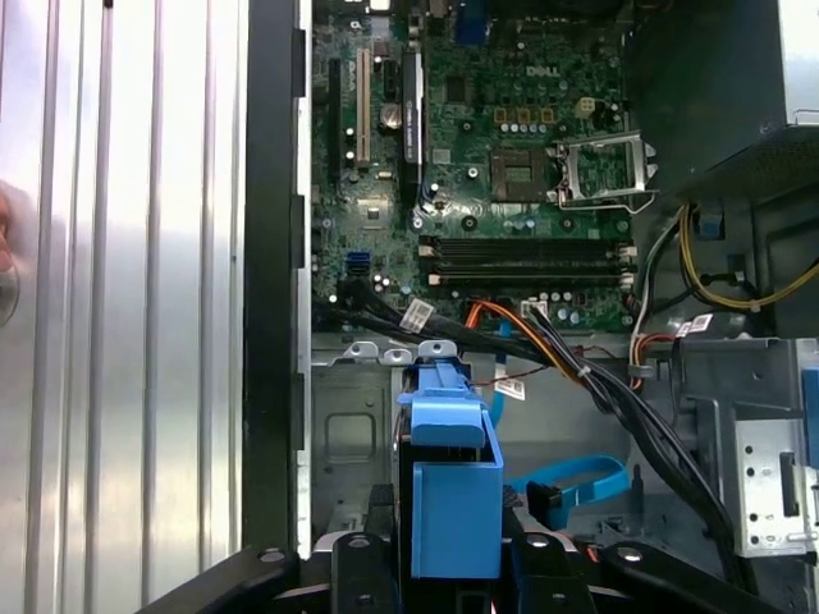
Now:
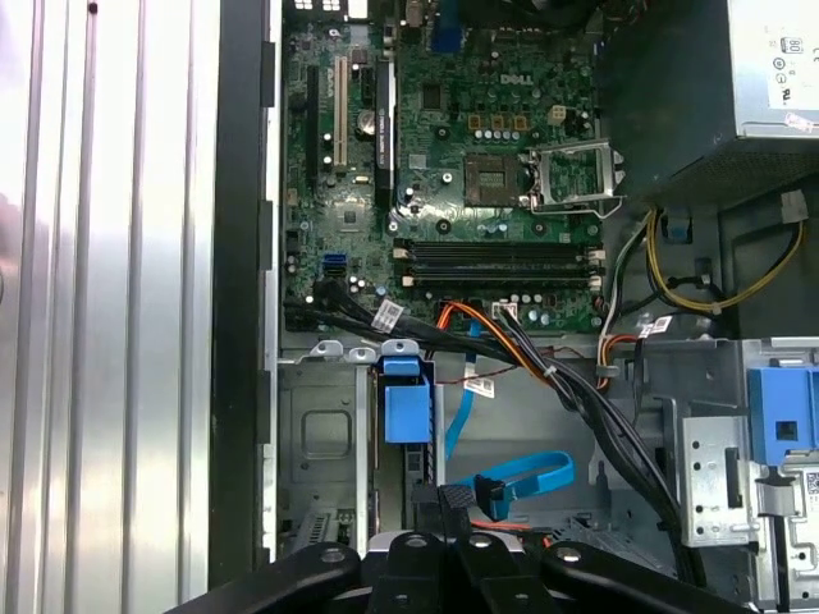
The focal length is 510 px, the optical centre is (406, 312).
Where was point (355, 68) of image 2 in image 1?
[377, 60]
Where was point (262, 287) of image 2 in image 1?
[295, 286]
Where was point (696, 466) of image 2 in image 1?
[750, 472]
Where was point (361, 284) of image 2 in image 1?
[385, 283]
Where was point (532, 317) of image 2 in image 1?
[562, 316]
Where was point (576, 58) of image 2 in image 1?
[604, 48]
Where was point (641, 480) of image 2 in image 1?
[685, 485]
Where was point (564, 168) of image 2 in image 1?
[593, 162]
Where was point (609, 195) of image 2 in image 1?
[641, 189]
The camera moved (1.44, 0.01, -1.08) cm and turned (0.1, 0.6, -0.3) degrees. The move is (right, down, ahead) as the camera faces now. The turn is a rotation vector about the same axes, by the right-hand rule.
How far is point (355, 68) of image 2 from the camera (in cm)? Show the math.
Same point in image 1: (377, 60)
Lens distortion: small
Without the rotation = (377, 60) rotated by (-0.1, -0.6, 0.3) degrees = (373, 61)
Disparity in x = 373 - 355 = 18 px
Pixels from centre = 373 - 406 = -33 px
Depth = (focal length × move right - pixels from centre × move ahead) / disparity = (510 × 1.44 - (-33) × (-1.08)) / 18 = (734.4 - 35.64) / 18 = 698.76 / 18 = 38.8 cm
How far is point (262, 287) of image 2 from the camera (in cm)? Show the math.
Same point in image 1: (295, 286)
Lens distortion: small
Without the rotation = (295, 286) rotated by (-0.1, -0.6, 0.3) degrees = (290, 286)
Disparity in x = 290 - 262 = 28 px
Pixels from centre = 290 - 406 = -116 px
Depth = (focal length × move right - pixels from centre × move ahead) / disparity = (510 × 1.44 - (-116) × (-1.08)) / 28 = (734.4 - 125.28) / 28 = 609.12 / 28 = 21.8 cm
